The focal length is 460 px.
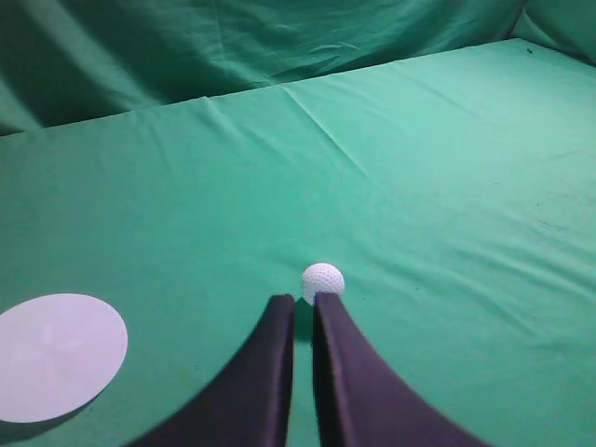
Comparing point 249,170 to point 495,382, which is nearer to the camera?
point 495,382

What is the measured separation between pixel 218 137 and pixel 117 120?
0.157 metres

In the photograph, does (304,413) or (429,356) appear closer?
(304,413)

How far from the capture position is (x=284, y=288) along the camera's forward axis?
0.428 metres

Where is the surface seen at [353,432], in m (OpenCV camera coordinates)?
(0.008, 0.031, 0.063)

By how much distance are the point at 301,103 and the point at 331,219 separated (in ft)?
0.913

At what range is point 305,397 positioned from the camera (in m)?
0.348

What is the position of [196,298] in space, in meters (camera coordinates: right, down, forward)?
(-0.093, 0.083, 0.419)

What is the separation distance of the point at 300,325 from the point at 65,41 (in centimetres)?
51.0

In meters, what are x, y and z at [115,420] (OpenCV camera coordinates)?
(-0.132, 0.153, 0.333)

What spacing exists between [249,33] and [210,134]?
0.205 m

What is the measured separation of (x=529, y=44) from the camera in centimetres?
91.9

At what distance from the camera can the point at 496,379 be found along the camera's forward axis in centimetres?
36.0

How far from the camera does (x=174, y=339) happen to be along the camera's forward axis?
0.385m

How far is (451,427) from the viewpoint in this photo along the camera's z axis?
6.6cm

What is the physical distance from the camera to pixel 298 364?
369 millimetres

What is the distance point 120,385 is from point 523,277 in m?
0.369

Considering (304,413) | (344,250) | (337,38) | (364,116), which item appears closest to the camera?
(304,413)

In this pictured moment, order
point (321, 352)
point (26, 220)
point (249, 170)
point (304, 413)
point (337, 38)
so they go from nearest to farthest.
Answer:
point (321, 352), point (304, 413), point (26, 220), point (249, 170), point (337, 38)

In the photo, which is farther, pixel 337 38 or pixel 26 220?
pixel 337 38

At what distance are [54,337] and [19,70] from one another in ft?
1.376

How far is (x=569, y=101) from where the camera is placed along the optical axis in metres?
0.727

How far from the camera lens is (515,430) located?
33.0cm
